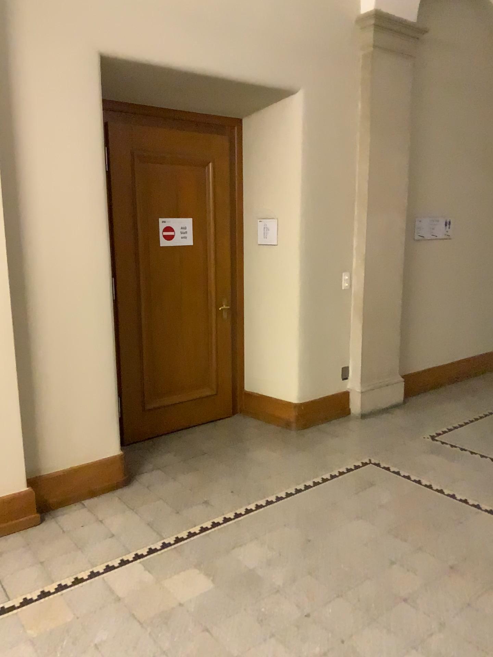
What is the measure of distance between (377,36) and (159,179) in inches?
84.0

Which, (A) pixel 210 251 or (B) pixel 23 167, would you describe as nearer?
(B) pixel 23 167

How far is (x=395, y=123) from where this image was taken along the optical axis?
182 inches

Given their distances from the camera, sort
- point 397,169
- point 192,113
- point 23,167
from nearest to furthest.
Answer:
point 23,167 → point 192,113 → point 397,169

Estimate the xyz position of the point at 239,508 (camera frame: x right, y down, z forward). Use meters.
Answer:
(-0.04, 1.12, 3.26)

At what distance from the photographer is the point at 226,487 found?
3.52 meters

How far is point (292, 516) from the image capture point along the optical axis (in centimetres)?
317

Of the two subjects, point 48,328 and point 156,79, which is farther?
point 156,79

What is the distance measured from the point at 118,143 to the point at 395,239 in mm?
2483

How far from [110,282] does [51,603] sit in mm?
1803

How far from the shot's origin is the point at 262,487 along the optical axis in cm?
352

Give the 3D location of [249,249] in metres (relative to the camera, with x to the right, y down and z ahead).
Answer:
(0.03, -0.62, 4.64)

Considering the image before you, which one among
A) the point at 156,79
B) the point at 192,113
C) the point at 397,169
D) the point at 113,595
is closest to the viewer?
the point at 113,595

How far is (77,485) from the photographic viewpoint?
3.35 meters

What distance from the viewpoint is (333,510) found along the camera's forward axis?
3.22m

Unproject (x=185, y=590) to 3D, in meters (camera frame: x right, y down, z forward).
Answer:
(-0.28, 1.25, 2.52)

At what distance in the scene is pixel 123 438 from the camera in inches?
164

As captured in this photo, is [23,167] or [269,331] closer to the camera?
[23,167]

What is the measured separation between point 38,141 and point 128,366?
177 cm

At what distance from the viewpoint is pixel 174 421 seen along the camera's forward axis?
4.46m

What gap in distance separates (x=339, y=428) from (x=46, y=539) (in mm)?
2481

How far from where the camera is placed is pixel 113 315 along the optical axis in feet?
12.0

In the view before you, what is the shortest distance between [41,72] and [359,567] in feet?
10.0
